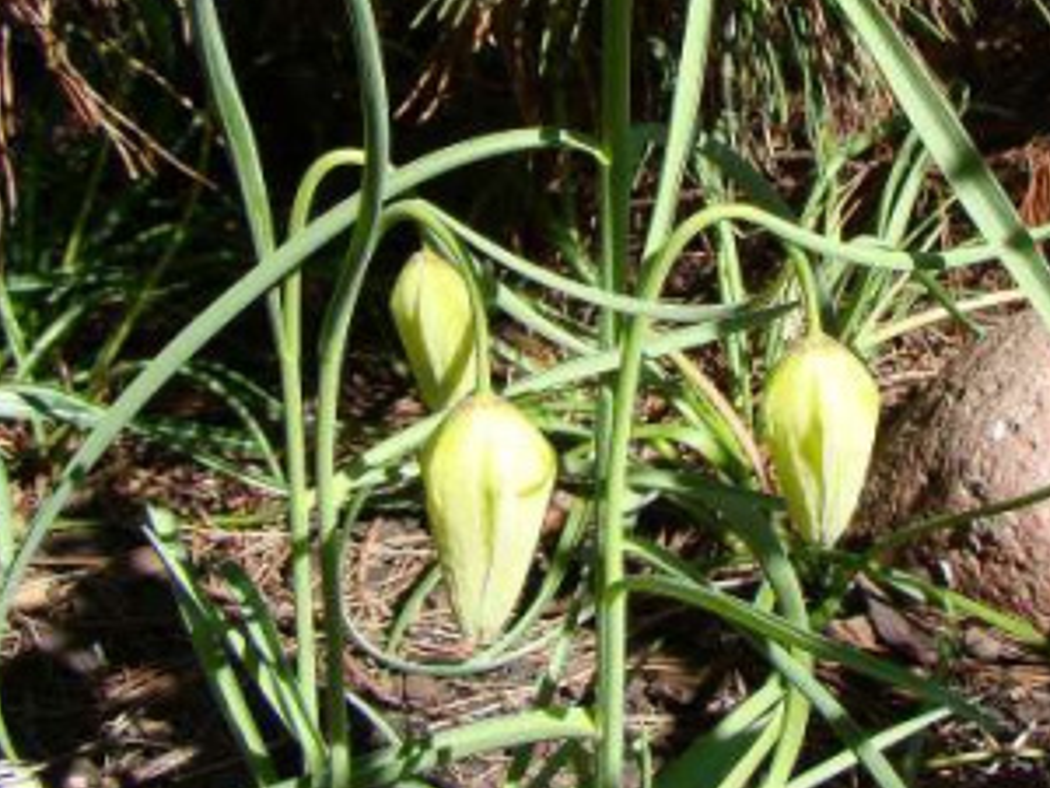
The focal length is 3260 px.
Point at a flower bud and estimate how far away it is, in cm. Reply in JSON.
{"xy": [488, 509], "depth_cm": 42.3}
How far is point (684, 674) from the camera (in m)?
0.629
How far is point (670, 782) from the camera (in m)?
0.503
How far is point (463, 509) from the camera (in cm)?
42.2
